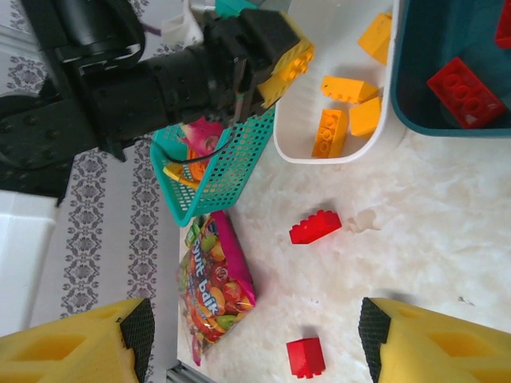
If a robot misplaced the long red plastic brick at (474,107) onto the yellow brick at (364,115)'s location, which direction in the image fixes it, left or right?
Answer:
right
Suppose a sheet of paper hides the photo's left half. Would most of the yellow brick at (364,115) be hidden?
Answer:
no
